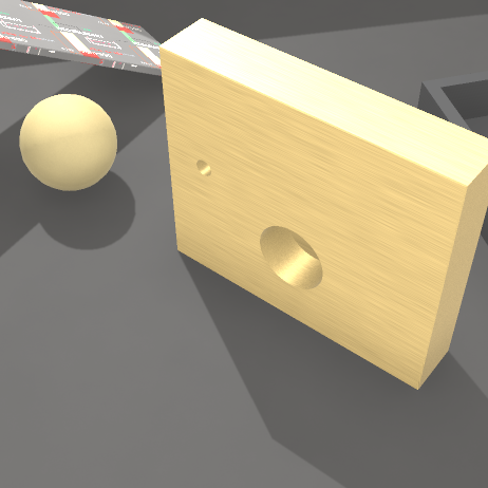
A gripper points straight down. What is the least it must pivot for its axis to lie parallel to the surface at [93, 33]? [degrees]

60

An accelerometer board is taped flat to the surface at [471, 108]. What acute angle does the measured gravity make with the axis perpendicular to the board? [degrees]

90

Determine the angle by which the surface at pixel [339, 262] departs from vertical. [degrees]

0

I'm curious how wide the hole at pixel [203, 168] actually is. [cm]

0.9

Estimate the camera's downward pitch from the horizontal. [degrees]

46

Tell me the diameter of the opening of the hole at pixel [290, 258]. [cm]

3.8

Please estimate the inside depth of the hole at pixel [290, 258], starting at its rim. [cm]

2.3

